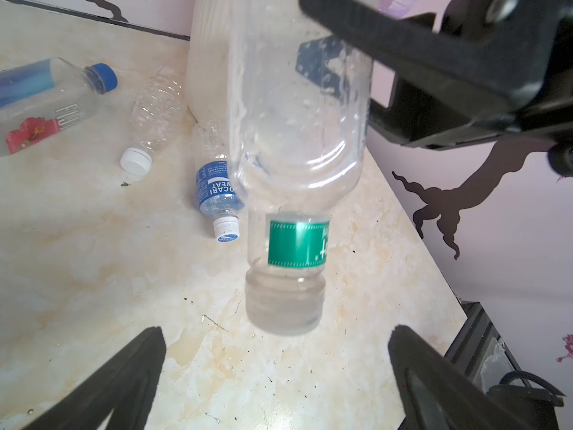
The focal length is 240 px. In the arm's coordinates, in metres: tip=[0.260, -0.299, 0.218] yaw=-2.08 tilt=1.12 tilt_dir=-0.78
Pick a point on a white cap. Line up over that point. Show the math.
White cap: pixel (136, 160)
Where the gripper would land: (178, 363)
Offset right in the picture ≈ -0.095 m
Offset up in the picture ≈ 0.194 m
Picture right, in the arm's axes = (cos(yaw), sin(yaw)) = (cos(-2.08), sin(-2.08)) = (-0.487, -0.873)
Picture up, in the arm's axes = (-sin(yaw), cos(yaw)) = (0.873, -0.487)
Move = offset right · picture right + offset up · picture up = -0.095 · (-0.487, -0.873) + 0.194 · (0.873, -0.487) = (0.216, -0.012) m
New position = tip + move = (0.260, -0.299) + (0.216, -0.012) = (0.476, -0.311) m
Distance to move = √(0.216² + (-0.012)²) = 0.216 m
Lined up already (within 0.02 m)? 0.216 ≥ 0.02, so no
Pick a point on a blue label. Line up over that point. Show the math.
Blue label: pixel (9, 91)
Where the gripper would land: (178, 363)
Offset right in the picture ≈ -0.221 m
Offset up in the picture ≈ 0.220 m
Picture right, in the arm's axes = (cos(yaw), sin(yaw)) = (cos(-2.08), sin(-2.08)) = (-0.487, -0.873)
Picture up, in the arm's axes = (-sin(yaw), cos(yaw)) = (0.873, -0.487)
Move = offset right · picture right + offset up · picture up = -0.221 · (-0.487, -0.873) + 0.220 · (0.873, -0.487) = (0.300, 0.086) m
New position = tip + move = (0.260, -0.299) + (0.300, 0.086) = (0.560, -0.213) m
Distance to move = √(0.300² + 0.086²) = 0.312 m
Lined up already (within 0.02 m)? 0.312 ≥ 0.02, so no
